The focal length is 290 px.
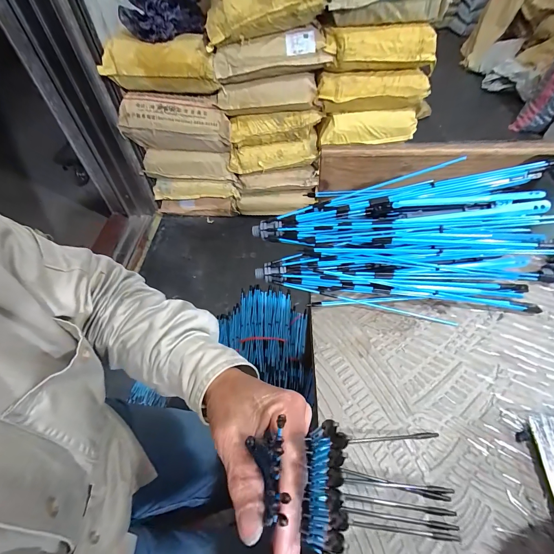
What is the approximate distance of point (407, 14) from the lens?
1.004 m

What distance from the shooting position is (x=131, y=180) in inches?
55.17

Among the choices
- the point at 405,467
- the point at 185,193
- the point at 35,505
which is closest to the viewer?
the point at 35,505

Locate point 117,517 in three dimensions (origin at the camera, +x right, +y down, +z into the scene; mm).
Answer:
(-181, 273, 334)

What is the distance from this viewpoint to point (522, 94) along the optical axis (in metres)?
2.070

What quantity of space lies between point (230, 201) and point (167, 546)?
1313 millimetres

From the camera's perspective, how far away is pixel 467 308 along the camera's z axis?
1.122ft

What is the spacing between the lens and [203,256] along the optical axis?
55.42 inches

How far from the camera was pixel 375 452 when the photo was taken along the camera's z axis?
256 millimetres

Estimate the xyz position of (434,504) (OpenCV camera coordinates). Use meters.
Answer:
(0.124, 0.180, 0.232)

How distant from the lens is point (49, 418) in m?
0.211

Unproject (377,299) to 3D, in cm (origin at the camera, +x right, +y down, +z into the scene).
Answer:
(11.9, 2.6, 34.9)

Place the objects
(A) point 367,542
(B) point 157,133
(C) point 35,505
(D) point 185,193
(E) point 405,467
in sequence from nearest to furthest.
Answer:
(C) point 35,505, (A) point 367,542, (E) point 405,467, (B) point 157,133, (D) point 185,193

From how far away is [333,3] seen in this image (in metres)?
0.915

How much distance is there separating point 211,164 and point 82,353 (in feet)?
4.177

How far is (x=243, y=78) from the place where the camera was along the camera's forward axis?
108.2 cm

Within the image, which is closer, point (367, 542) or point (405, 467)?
point (367, 542)

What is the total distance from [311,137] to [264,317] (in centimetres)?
89.1

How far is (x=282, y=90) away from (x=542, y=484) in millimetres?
1257

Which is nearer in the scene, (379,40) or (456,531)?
(456,531)

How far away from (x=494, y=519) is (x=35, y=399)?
1.145 feet

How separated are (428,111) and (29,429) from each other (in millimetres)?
2661

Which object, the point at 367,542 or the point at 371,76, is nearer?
the point at 367,542
